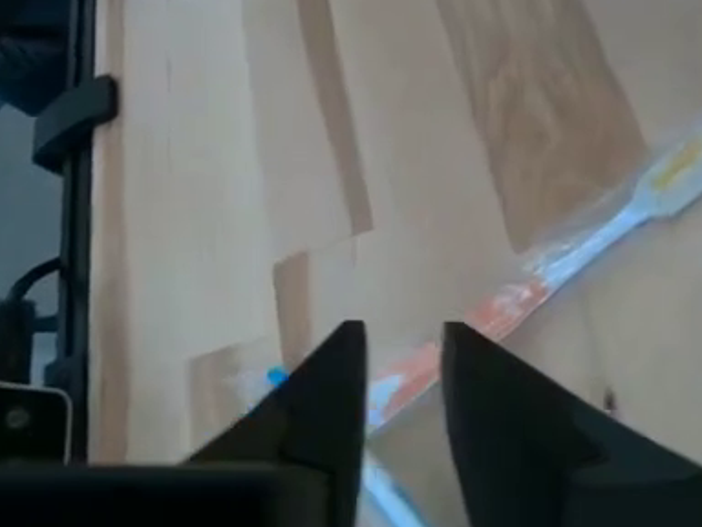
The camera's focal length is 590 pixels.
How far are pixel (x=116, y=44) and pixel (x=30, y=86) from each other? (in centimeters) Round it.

around 85 centimetres

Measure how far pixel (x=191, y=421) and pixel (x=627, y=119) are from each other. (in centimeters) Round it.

around 18 centimetres

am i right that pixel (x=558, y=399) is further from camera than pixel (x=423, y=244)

no

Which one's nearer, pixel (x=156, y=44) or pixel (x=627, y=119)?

pixel (x=627, y=119)

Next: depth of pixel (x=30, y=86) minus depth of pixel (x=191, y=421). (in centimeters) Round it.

around 80 centimetres

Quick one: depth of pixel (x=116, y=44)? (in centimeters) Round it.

around 32 centimetres

